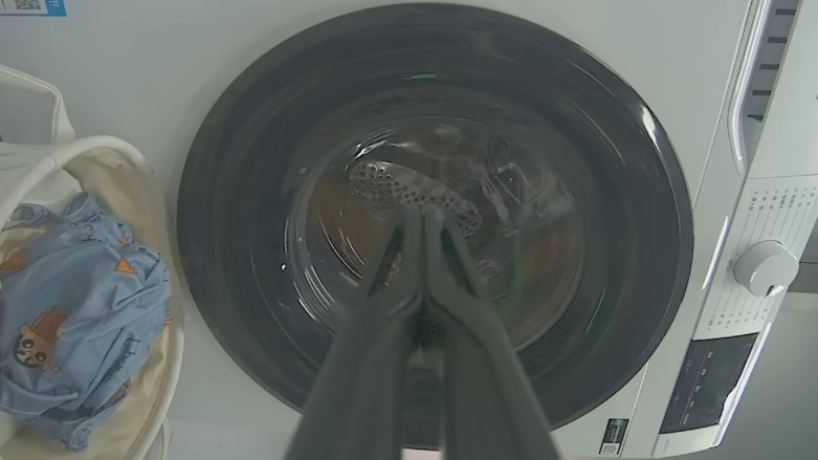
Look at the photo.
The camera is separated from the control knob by 47.4 cm.
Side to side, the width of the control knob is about 5.3 cm.
